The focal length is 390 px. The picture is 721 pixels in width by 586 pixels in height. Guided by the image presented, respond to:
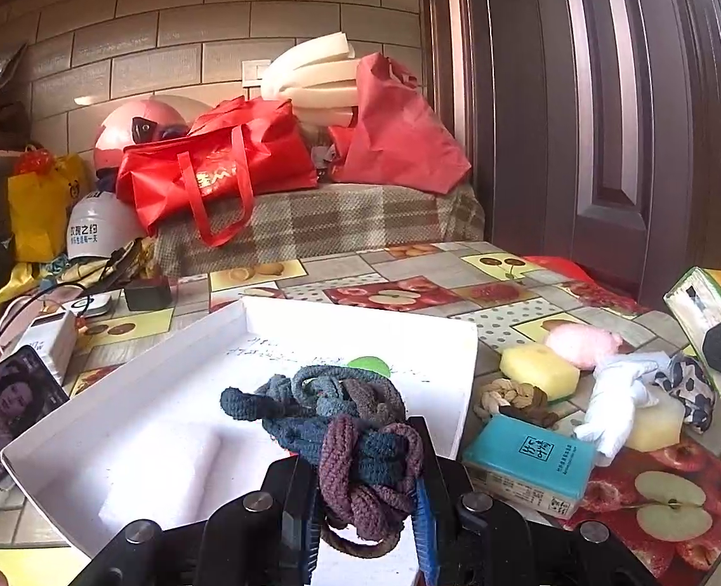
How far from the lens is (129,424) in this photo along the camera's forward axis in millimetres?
252

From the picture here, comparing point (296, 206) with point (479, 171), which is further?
point (479, 171)

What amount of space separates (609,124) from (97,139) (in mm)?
1167

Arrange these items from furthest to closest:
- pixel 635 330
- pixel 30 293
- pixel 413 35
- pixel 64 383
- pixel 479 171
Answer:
pixel 413 35
pixel 479 171
pixel 30 293
pixel 635 330
pixel 64 383

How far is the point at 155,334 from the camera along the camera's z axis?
42.8cm

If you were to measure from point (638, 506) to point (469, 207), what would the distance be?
77.3 cm

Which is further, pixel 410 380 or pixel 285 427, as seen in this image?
pixel 410 380

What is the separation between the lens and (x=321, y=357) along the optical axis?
360 mm

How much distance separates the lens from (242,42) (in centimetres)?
92.7

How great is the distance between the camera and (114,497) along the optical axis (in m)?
0.159

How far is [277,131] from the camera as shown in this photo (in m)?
0.742

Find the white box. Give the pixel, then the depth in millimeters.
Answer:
[165,404], 282 millimeters

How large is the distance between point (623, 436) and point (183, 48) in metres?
1.240

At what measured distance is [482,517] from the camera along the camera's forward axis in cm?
6.8

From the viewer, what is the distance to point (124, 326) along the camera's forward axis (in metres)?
0.459

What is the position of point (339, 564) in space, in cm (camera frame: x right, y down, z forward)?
(-1.0, 12.9, 15.4)

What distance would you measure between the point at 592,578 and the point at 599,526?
0.052 feet

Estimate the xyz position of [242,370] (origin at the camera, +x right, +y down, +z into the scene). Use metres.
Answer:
(-0.107, 0.068, 0.337)
